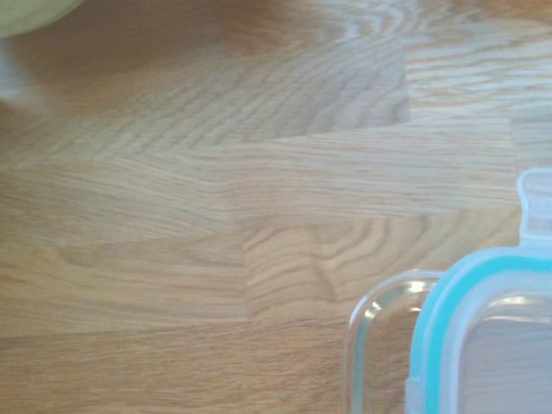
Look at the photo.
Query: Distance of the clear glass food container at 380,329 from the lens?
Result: 27.4 centimeters
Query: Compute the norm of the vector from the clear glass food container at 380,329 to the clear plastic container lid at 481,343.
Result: 5.0 centimeters
